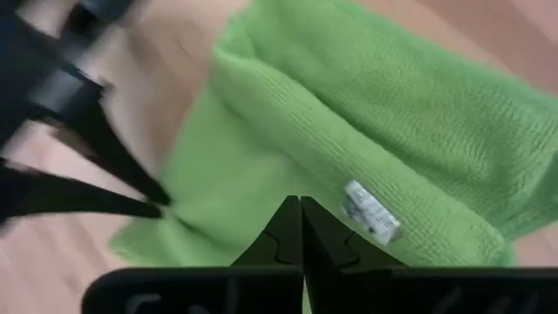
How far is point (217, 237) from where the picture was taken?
16.7 cm
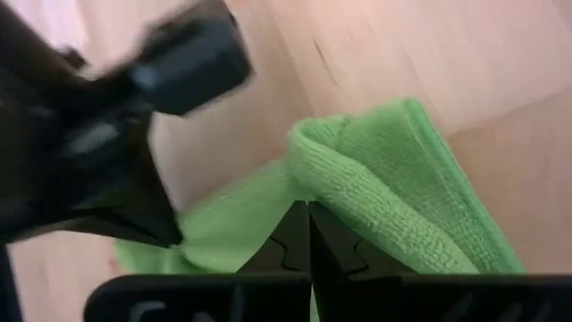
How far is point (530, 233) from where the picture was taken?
10.3 cm
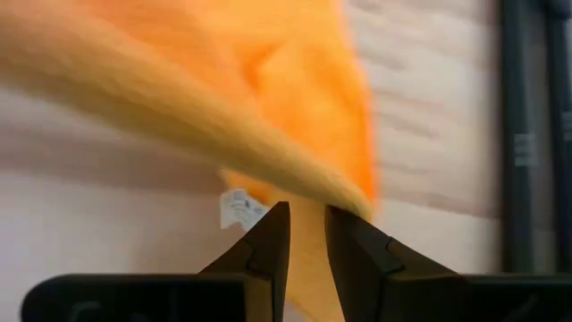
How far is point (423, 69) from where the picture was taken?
25.5 cm
